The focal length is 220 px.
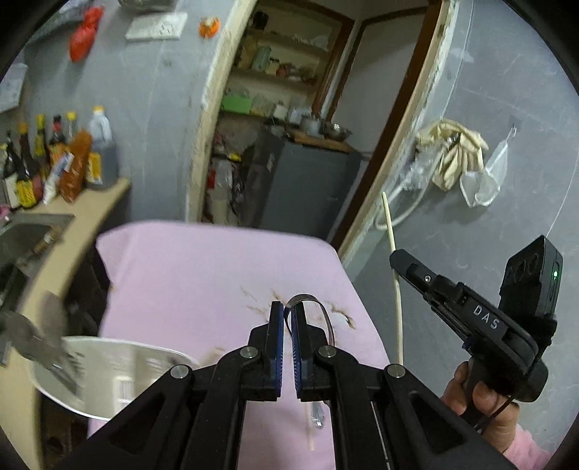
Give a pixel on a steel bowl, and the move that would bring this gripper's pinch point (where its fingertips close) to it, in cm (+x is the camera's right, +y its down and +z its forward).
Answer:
[336,132], offset (29.5, -73.9, 102.0)

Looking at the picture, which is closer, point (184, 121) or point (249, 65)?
point (184, 121)

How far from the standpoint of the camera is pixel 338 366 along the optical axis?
70mm

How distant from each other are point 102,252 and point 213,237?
271 millimetres

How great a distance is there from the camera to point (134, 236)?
14.19 inches

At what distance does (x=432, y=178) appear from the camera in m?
0.64

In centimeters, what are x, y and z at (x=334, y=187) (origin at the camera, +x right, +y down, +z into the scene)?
(28.4, -37.9, 125.1)

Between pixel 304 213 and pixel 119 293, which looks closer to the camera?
pixel 119 293

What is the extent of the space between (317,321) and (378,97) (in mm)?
1344

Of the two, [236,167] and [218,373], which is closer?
[218,373]

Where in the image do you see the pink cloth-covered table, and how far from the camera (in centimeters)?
(188,274), 37.8 centimeters

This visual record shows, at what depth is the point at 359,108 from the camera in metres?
1.21

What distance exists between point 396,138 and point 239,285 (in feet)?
2.69

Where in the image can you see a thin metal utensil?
(301, 298)

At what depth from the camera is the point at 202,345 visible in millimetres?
299

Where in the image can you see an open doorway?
[289, 126]

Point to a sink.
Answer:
(25, 231)

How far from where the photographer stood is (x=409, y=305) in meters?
0.81

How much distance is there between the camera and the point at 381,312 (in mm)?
968

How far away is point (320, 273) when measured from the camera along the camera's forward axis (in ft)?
1.65

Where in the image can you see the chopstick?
(397, 302)

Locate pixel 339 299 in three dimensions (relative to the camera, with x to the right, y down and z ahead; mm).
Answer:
(114, 101, 460)

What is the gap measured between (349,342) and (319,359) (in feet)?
1.13
